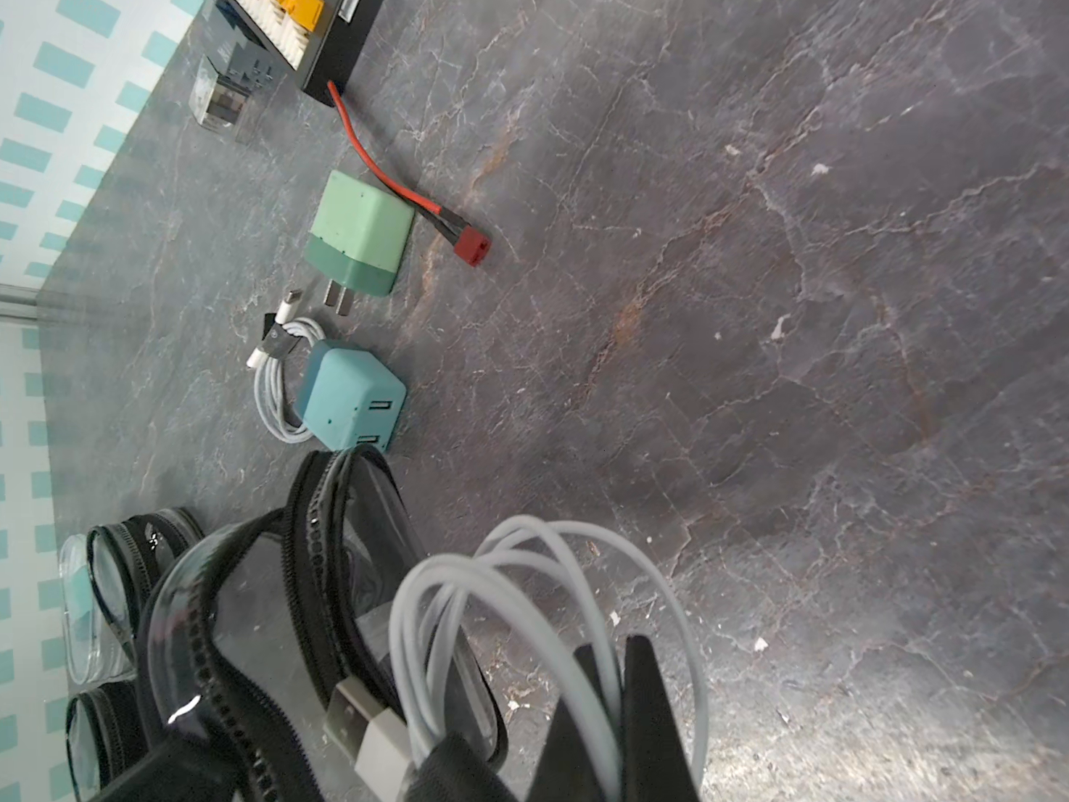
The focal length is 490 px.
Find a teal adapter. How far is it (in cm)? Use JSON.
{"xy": [352, 392], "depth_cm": 22.5}
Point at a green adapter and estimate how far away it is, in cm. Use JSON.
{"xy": [362, 223], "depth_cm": 22.5}
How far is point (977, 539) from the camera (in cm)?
13.0
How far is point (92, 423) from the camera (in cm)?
46.3
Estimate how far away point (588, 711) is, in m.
0.077
